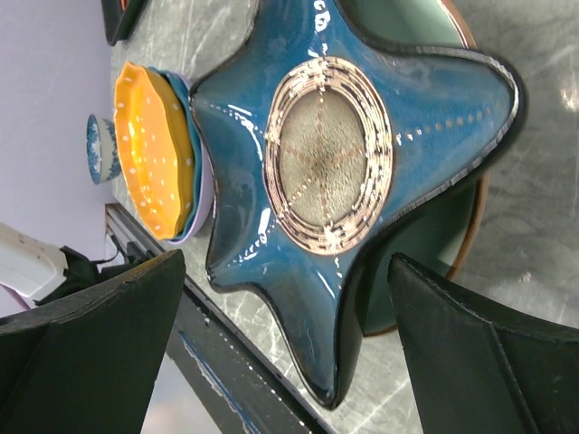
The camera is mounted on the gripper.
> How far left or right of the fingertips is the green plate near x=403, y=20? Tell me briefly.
Around 4.8 cm right.
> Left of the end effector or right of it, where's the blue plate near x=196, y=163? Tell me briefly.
Going by the photo, left.
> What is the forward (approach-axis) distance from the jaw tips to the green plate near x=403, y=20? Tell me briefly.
7.0 cm more.
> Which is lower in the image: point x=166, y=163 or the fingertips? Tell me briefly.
In the image, the fingertips appear lower than point x=166, y=163.
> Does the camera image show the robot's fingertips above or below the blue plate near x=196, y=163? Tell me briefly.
The robot's fingertips appear below the blue plate near x=196, y=163 in the camera image.
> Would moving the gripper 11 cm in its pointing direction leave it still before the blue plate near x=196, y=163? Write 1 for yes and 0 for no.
1
